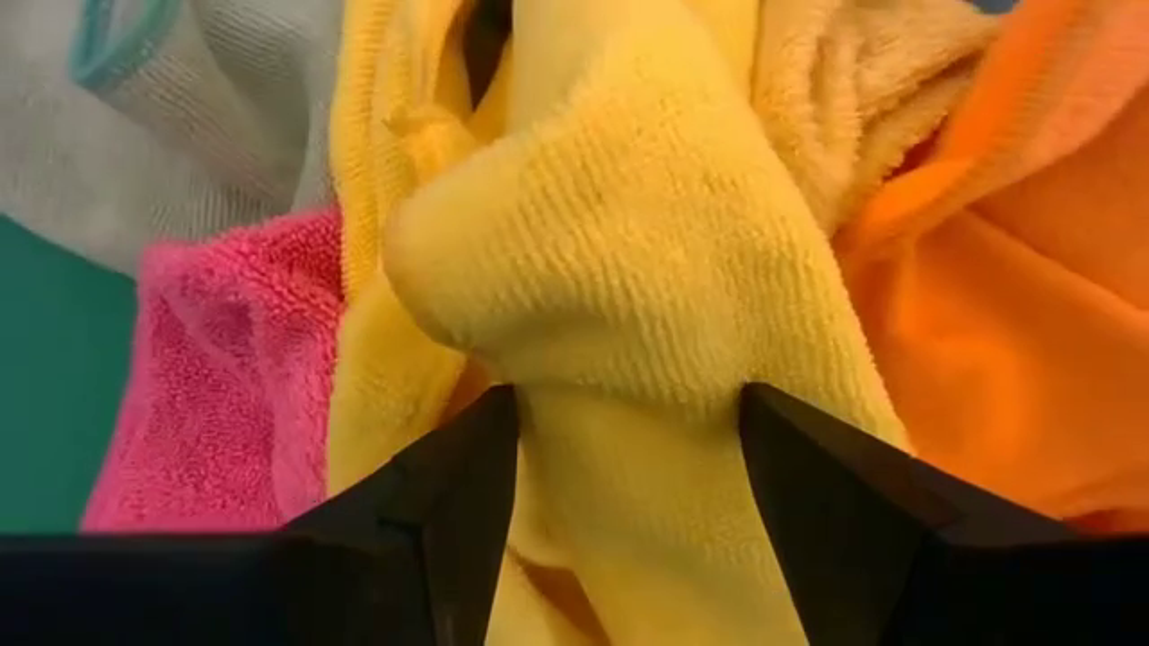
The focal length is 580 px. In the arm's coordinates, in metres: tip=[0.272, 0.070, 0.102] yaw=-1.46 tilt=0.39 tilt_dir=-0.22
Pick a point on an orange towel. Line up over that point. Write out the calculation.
Orange towel: pixel (1006, 286)
Spot straight below the gripper: (625, 419)
Offset right in the picture ≈ 0.116 m
Offset up in the picture ≈ 0.028 m
Picture right, in the arm's axes = (cos(yaw), sin(yaw)) = (cos(-1.46), sin(-1.46)) = (0.111, -0.994)
Picture up, in the arm's axes = (-sin(yaw), cos(yaw)) = (0.994, 0.111)
Move = offset right × picture right + offset up × picture up = 0.116 × (0.111, -0.994) + 0.028 × (0.994, 0.111) = (0.041, -0.112) m
Goal = tip + move = (0.272, 0.070) + (0.041, -0.112) = (0.313, -0.042) m
Distance to move = √(0.041² + (-0.112)²) = 0.119 m
Lined up before the move (within 0.02 m)? 0.119 ≥ 0.02, so no
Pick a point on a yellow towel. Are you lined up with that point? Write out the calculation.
Yellow towel: pixel (627, 270)
Spot straight below the gripper: (625, 419)
Offset right in the picture ≈ -0.004 m
Offset up in the picture ≈ 0.026 m
Picture right, in the arm's axes = (cos(yaw), sin(yaw)) = (cos(-1.46), sin(-1.46)) = (0.111, -0.994)
Picture up, in the arm's axes = (-sin(yaw), cos(yaw)) = (0.994, 0.111)
Move = offset right × picture right + offset up × picture up = -0.004 × (0.111, -0.994) + 0.026 × (0.994, 0.111) = (0.025, 0.007) m
Goal = tip + move = (0.272, 0.070) + (0.025, 0.007) = (0.297, 0.077) m
Distance to move = √(0.025² + 0.007²) = 0.026 m
Lined up (within 0.02 m)? 0.026 ≥ 0.02, so no
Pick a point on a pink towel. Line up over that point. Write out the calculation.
Pink towel: pixel (227, 375)
Spot straight below the gripper: (625, 419)
Offset right in the picture ≈ -0.101 m
Offset up in the picture ≈ 0.003 m
Picture right, in the arm's axes = (cos(yaw), sin(yaw)) = (cos(-1.46), sin(-1.46)) = (0.111, -0.994)
Picture up, in the arm's axes = (-sin(yaw), cos(yaw)) = (0.994, 0.111)
Move = offset right × picture right + offset up × picture up = -0.101 × (0.111, -0.994) + 0.003 × (0.994, 0.111) = (-0.008, 0.101) m
Goal = tip + move = (0.272, 0.070) + (-0.008, 0.101) = (0.264, 0.171) m
Distance to move = √((-0.008)² + 0.101²) = 0.101 m
Lined up before the move (within 0.02 m)? 0.101 ≥ 0.02, so no
